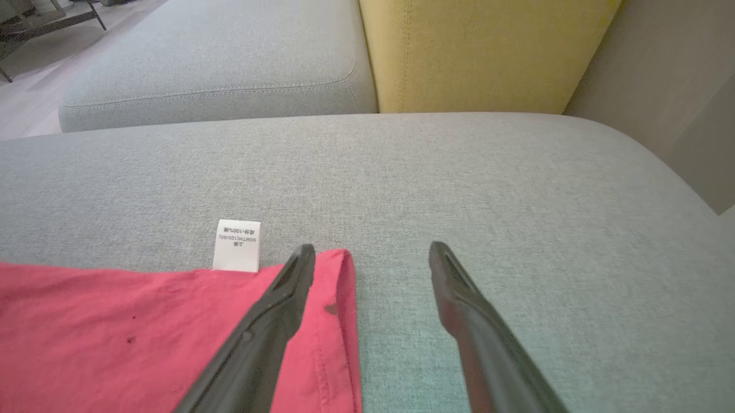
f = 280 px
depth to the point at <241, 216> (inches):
8
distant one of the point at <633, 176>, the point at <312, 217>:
point at <633, 176>
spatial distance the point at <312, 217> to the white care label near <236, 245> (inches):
2
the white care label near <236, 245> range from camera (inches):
7
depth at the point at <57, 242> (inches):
8
